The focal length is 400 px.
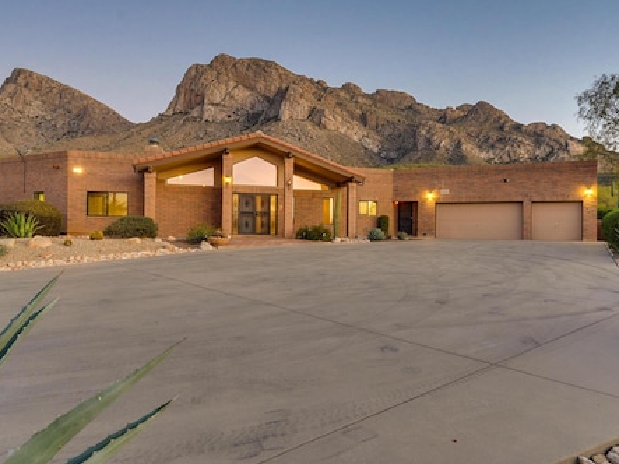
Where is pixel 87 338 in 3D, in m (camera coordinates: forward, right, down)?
(4.97, -2.52, 1.22)

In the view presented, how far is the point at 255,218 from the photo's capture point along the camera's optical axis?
21677mm

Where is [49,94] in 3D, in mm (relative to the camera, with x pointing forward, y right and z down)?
(71770, -43202, -23267)

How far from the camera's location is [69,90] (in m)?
73.7

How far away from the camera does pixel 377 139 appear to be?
2567 inches

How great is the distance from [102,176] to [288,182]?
30.5 feet

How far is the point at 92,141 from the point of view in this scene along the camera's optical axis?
197ft

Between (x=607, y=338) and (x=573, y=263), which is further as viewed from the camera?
(x=573, y=263)

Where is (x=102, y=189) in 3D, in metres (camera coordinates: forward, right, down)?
(21.49, -10.33, -2.20)

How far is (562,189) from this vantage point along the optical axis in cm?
2247

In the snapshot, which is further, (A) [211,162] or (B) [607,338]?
(A) [211,162]

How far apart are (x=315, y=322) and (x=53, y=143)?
7097 cm

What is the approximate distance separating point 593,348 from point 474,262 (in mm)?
7832

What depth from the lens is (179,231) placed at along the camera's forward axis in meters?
20.9

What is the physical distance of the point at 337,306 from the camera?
627 cm

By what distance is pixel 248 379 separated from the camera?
143 inches

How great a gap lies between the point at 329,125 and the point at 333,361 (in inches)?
2450

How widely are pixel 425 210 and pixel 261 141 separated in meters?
12.4

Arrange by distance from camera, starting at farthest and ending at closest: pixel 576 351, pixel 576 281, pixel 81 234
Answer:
pixel 81 234 → pixel 576 281 → pixel 576 351

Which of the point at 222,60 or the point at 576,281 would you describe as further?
the point at 222,60

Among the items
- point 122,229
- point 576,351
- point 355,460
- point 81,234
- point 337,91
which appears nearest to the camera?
point 355,460

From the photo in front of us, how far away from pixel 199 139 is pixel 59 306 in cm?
5461

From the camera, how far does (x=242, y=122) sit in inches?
2611
